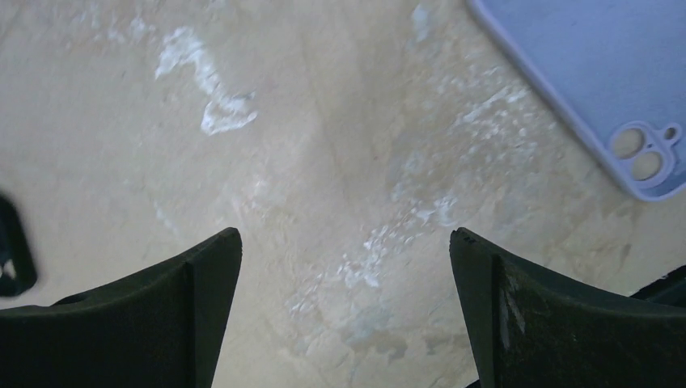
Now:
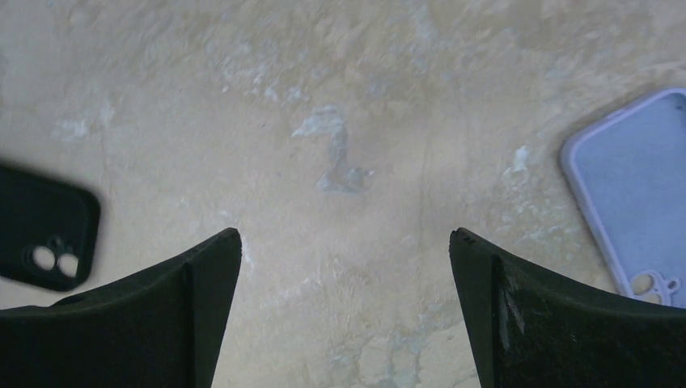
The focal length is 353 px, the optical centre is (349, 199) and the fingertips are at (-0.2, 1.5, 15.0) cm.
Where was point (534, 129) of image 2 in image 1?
out of view
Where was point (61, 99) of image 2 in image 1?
out of view
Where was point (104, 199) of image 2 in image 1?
[14, 198]
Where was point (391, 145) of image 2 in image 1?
[263, 57]
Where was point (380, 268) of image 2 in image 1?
[303, 201]
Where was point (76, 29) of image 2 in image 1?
out of view
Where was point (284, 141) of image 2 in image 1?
[150, 85]
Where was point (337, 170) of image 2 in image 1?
[217, 103]
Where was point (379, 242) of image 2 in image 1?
[292, 172]
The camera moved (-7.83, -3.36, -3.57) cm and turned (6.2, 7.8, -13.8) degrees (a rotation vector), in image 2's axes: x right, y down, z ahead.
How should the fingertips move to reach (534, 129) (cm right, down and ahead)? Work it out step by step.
In image 1: out of view, so can't triangulate
Depth by eye ≈ 21.3 cm
Right of the camera ≈ 11.3 cm
Down from the camera ≈ -4.3 cm
From the fingertips = (right, down, depth) - fingertips = (11.3, -4.3, 21.3) - (-0.2, 1.5, 15.0) = (11.5, -5.8, 6.3) cm
Is that point where the fingertips would close? no
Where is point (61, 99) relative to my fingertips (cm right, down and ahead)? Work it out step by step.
In image 1: out of view, so can't triangulate
Depth by eye ≈ 21.5 cm
Right of the camera ≈ -17.8 cm
Down from the camera ≈ -6.2 cm
From the fingertips = (right, down, depth) - fingertips = (-17.8, -6.2, 21.5) - (-0.2, 1.5, 15.0) = (-17.6, -7.7, 6.5) cm
Is that point where the fingertips would close? no
